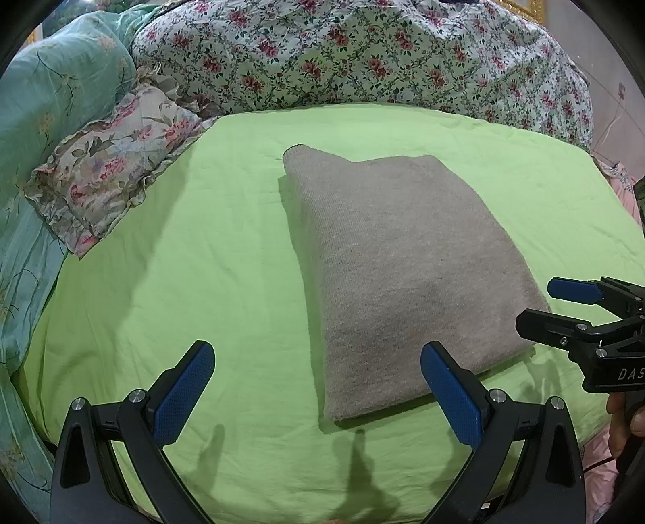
Query: Depth check: which is nearer the camera, the surface at (195, 223) or the surface at (320, 216)? Answer in a sentence.
Result: The surface at (320, 216) is closer to the camera.
Query: how far away is the surface at (130, 315) from the camera in this shot
Tell me briefly.
Result: Close to 23.5 centimeters.
Query: Relative to the camera, is the surface at (358, 313) farther off than the surface at (392, 190)? Write 1 for yes and 0 for no.
Result: 0
Query: Next: the surface at (352, 339) or the surface at (221, 203), which is closer to the camera? Answer in a sentence.
Result: The surface at (352, 339) is nearer the lens.
